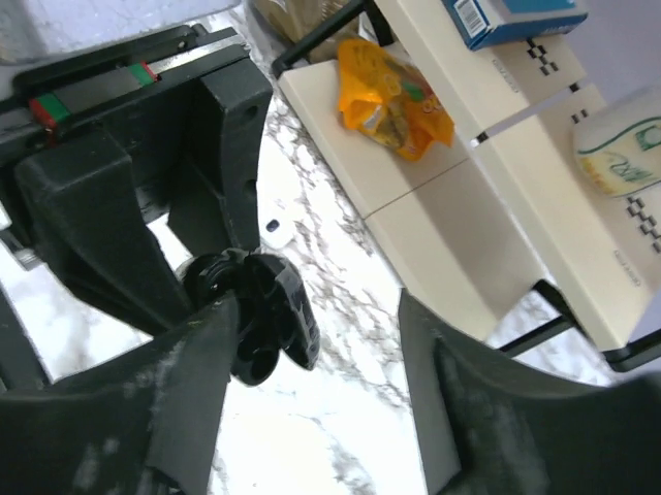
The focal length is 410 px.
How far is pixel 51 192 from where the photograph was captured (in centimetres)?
8.8

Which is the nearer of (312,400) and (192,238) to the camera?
(192,238)

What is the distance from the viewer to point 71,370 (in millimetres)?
379

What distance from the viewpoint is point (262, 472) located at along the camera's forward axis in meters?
0.422

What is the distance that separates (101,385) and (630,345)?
455 mm

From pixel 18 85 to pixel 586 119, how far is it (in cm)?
50.5

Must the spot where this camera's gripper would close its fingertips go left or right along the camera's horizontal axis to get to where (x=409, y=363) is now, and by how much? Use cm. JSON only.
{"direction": "right", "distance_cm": 3.0}

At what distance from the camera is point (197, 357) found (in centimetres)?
10.5

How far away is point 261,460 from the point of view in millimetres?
425

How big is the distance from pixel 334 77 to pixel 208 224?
493 millimetres

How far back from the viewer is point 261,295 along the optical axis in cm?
16.9

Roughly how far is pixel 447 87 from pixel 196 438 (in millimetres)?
370

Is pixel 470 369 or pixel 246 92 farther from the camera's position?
pixel 246 92

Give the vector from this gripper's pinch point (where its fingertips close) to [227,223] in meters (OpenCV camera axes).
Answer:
(-0.033, -0.029, 0.002)

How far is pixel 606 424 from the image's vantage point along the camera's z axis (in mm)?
41

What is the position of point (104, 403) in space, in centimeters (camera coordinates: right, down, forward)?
(-3.6, 2.4, 6.3)

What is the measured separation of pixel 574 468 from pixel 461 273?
0.560m

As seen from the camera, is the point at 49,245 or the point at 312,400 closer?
the point at 49,245

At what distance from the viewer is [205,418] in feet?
0.360

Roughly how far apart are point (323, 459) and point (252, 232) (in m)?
0.378

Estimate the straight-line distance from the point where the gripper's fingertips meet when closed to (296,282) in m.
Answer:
0.014

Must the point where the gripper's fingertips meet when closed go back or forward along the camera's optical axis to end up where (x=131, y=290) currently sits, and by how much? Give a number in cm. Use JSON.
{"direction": "back", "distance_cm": 2.2}

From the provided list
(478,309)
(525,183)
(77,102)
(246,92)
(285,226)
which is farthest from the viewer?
(478,309)

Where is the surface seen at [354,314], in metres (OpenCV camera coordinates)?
(0.028, 0.083, 0.523)

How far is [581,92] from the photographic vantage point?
0.486 metres

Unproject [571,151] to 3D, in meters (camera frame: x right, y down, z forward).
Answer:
(0.259, -0.107, 0.437)

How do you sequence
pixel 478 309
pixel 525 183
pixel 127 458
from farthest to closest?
pixel 478 309
pixel 525 183
pixel 127 458
